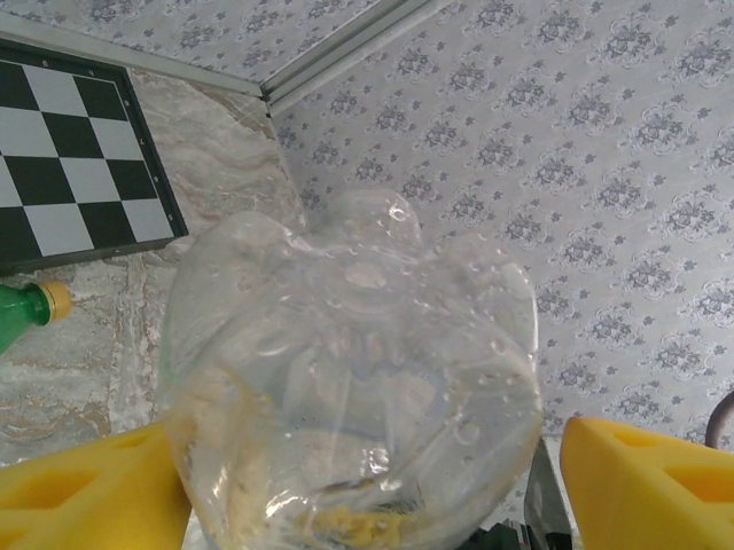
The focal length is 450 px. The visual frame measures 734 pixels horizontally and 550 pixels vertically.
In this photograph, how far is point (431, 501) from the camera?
0.233 feet

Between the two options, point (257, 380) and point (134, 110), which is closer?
point (257, 380)

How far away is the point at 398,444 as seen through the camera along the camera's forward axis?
71 mm

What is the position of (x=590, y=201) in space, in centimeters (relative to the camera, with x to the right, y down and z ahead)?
(29.3, -10.1, 60.3)

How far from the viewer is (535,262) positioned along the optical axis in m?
0.649

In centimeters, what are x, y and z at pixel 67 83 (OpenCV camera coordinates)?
(-26.8, -16.9, 39.0)

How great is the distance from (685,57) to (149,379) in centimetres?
68.9

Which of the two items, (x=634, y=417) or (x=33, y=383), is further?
(x=634, y=417)

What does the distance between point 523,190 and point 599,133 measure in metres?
0.118

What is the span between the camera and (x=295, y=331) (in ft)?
0.251

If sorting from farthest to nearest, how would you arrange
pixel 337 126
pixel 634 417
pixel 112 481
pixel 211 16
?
1. pixel 337 126
2. pixel 634 417
3. pixel 211 16
4. pixel 112 481

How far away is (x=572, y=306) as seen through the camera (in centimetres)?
63.7

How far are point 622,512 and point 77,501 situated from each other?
0.268 ft

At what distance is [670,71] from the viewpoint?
0.537 meters

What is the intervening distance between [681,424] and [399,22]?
2.263ft

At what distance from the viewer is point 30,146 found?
1.140 feet

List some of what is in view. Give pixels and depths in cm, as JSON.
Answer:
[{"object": "green bottle", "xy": [17, 321], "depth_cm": 30.0}]

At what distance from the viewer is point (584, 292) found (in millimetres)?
627
